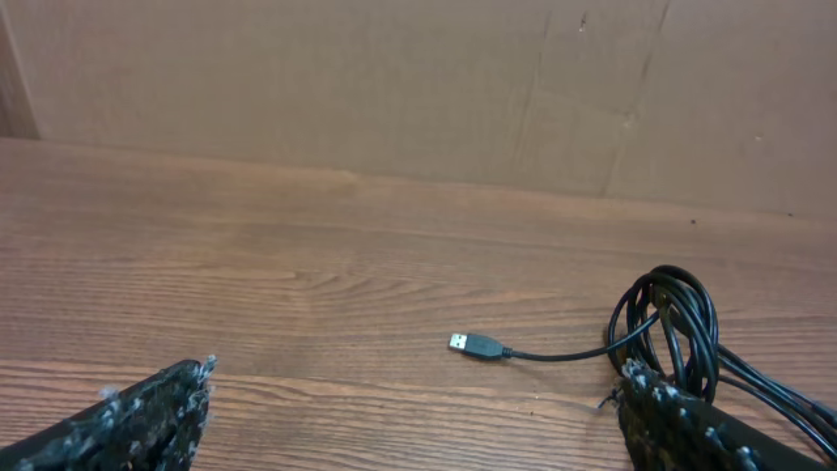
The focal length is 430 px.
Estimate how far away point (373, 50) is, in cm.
53.7
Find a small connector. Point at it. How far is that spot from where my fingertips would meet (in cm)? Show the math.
Where the fingertips would meet: pixel (415, 387), depth ≈ 9.5 cm
Small connector: pixel (480, 347), depth ≈ 32.8 cm
Ahead = object depth - fingertip depth = 32.8 - 9.5 = 23.3 cm
Right of the fingertips ≈ 4.8 cm
Down from the fingertips ≈ 5.2 cm
Straight-line distance = √(ahead² + right² + down²) = √(23.3² + 4.8² + 5.2²) = 24.4 cm
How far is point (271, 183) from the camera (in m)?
0.554
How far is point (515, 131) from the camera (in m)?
0.592
